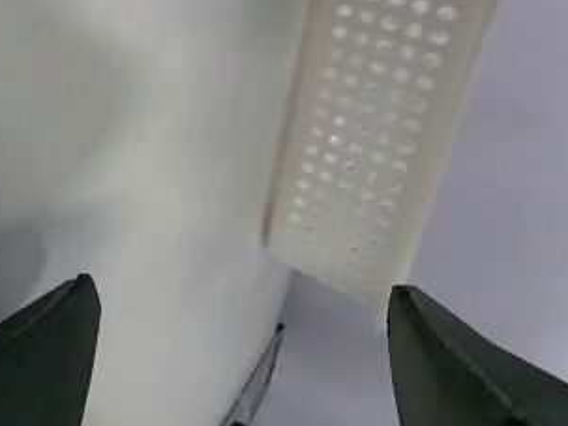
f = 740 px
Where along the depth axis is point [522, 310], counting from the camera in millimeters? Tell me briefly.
731 mm, roughly.

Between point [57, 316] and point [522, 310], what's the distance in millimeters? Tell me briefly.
approx 671 mm

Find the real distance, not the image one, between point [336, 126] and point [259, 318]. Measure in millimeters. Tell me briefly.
Approximately 213 mm.

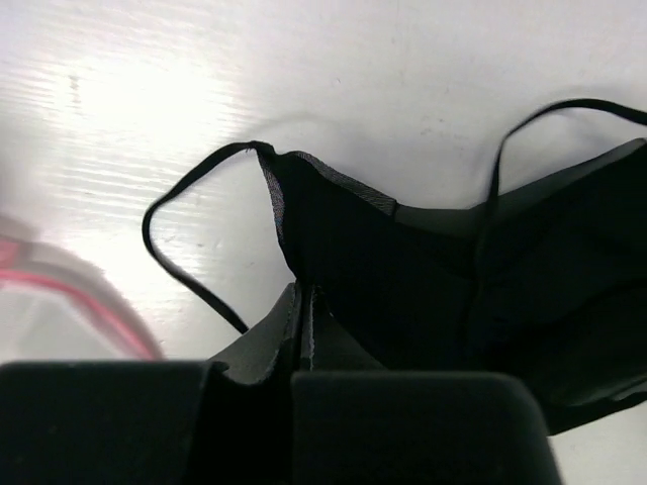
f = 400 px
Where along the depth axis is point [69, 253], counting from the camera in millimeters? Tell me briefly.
186 mm, roughly.

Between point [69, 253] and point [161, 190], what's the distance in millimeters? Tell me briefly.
approx 53 mm

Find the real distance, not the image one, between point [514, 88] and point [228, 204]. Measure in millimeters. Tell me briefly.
Approximately 156 mm.

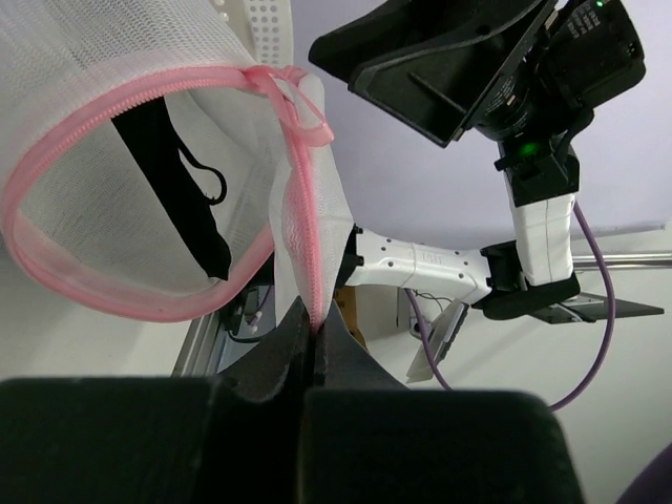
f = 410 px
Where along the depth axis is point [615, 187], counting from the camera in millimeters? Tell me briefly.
806 mm, roughly.

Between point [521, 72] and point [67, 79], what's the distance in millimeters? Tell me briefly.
approx 287 mm

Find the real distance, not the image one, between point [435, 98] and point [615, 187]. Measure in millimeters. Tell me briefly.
Approximately 759 mm.

